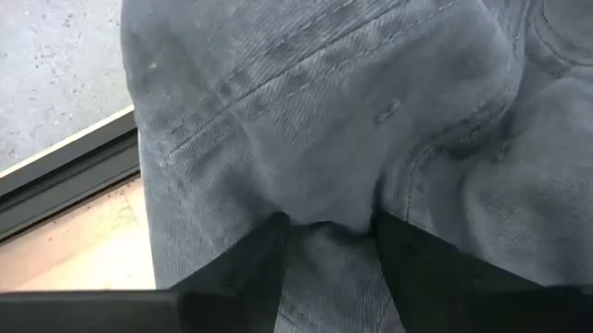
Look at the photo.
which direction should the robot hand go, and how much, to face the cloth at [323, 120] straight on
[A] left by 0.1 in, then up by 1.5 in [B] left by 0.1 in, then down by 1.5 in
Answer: A
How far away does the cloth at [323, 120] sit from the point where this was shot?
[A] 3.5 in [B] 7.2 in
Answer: A
